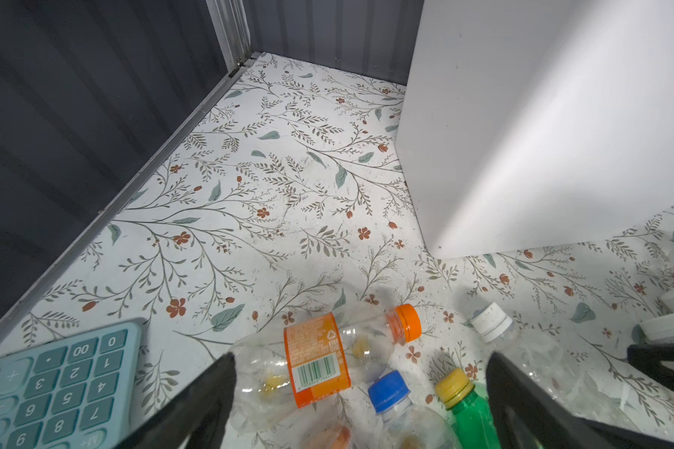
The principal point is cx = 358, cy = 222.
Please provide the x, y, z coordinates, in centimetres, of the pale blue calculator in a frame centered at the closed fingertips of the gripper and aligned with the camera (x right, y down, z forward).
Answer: (-22.9, 6.4, 10.3)
